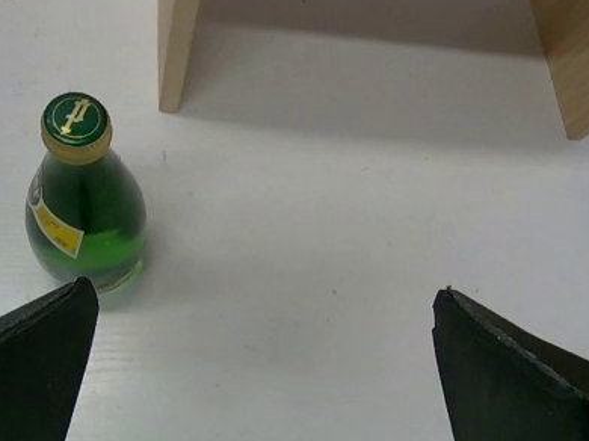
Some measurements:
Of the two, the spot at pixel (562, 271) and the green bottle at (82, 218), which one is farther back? the spot at pixel (562, 271)
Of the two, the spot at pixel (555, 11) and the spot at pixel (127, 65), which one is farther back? the spot at pixel (555, 11)
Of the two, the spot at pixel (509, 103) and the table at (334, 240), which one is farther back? the spot at pixel (509, 103)
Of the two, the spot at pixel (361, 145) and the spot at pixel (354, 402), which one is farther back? the spot at pixel (361, 145)
